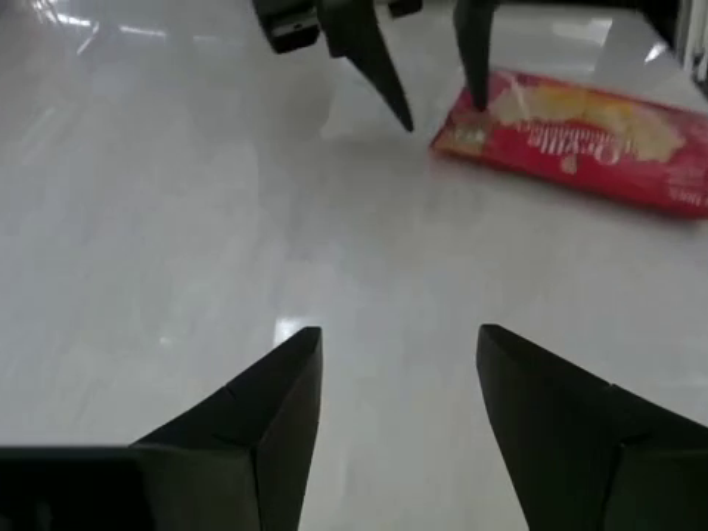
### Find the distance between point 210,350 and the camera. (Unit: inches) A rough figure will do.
8

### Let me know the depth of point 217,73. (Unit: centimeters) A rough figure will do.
35

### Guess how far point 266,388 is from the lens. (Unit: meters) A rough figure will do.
0.07

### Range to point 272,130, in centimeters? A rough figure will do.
31

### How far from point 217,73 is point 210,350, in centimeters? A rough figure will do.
23

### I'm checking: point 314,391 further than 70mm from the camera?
Yes.

